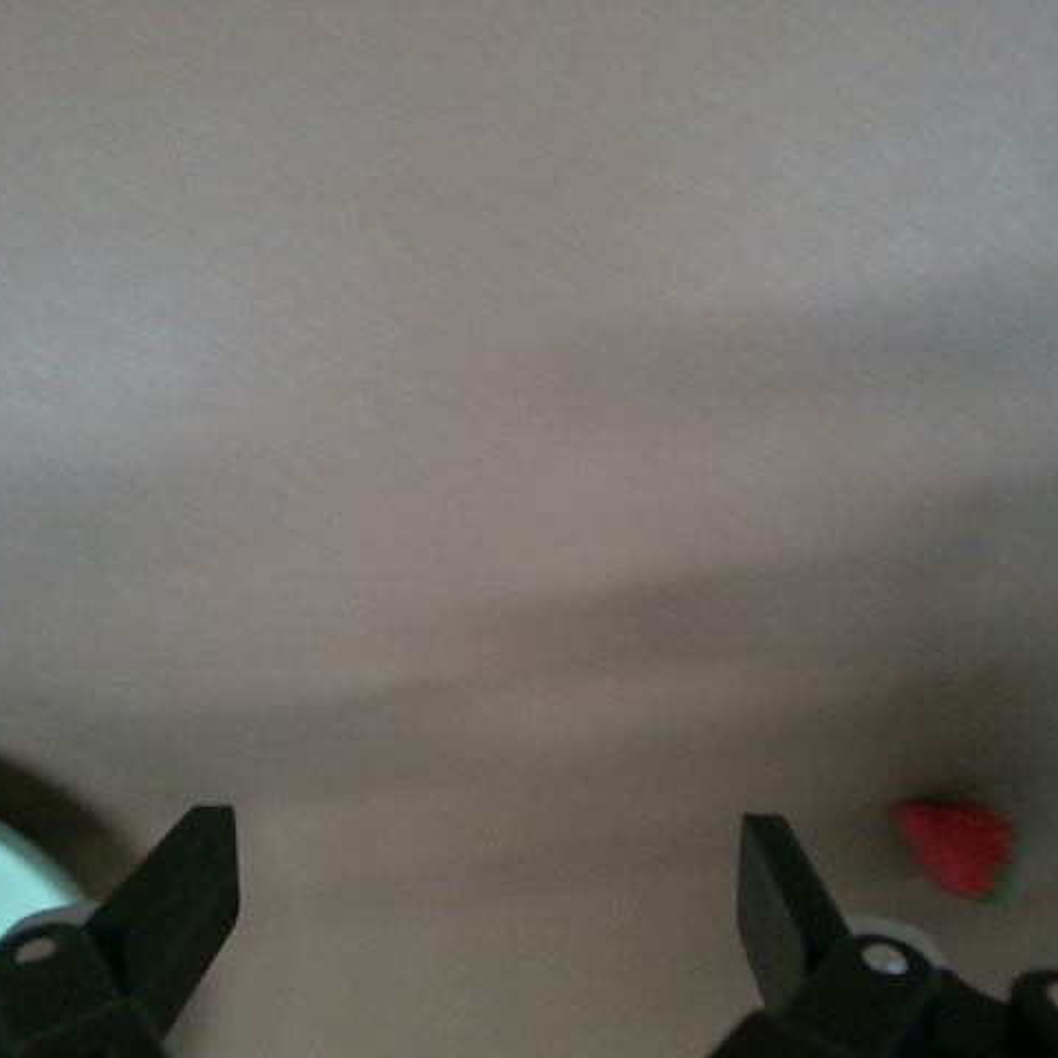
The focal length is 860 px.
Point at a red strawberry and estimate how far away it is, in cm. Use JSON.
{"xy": [959, 838], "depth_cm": 27.3}
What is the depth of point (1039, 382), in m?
0.262
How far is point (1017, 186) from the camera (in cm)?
24.9
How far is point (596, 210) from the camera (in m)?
0.246
